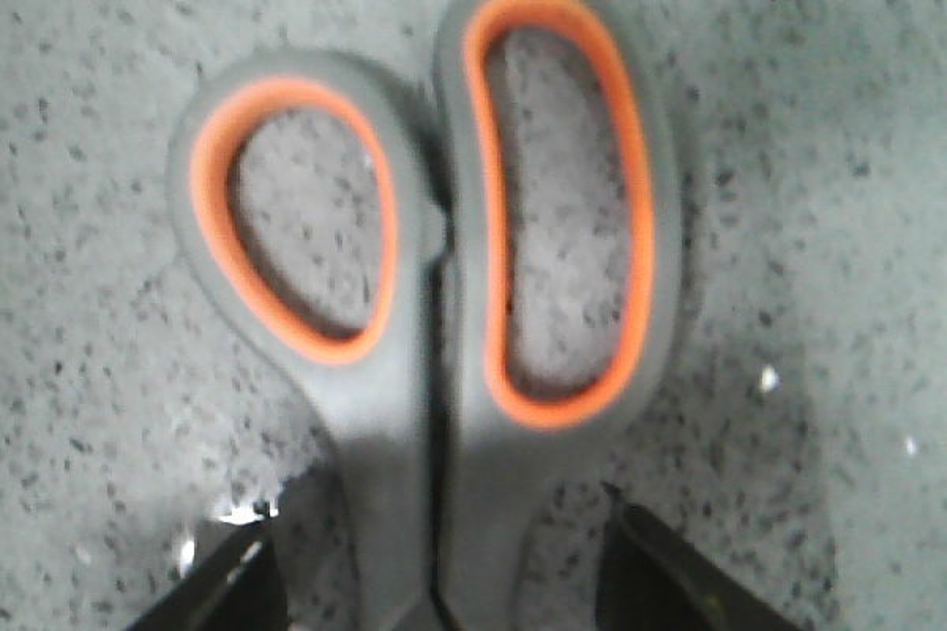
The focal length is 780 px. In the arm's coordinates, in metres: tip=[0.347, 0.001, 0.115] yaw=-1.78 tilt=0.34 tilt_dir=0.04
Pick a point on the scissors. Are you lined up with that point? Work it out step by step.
Scissors: pixel (428, 475)
Where the gripper would land: (456, 573)
Offset right in the picture ~ -0.004 m
Offset up in the picture ~ 0.014 m
Picture right, in the arm's axes = (cos(yaw), sin(yaw)) = (cos(-1.78), sin(-1.78)) = (-0.208, -0.978)
Picture up, in the arm's axes = (-sin(yaw), cos(yaw)) = (0.978, -0.208)
Move = offset right * picture right + offset up * picture up = -0.004 * (-0.208, -0.978) + 0.014 * (0.978, -0.208) = (0.015, 0.001) m
Target = tip + move = (0.347, 0.001) + (0.015, 0.001) = (0.362, 0.002) m
Distance to move = sqrt(0.015**2 + 0.001**2) = 0.015 m
Lined up (within 0.02 m)? 0.015 < 0.02, so yes
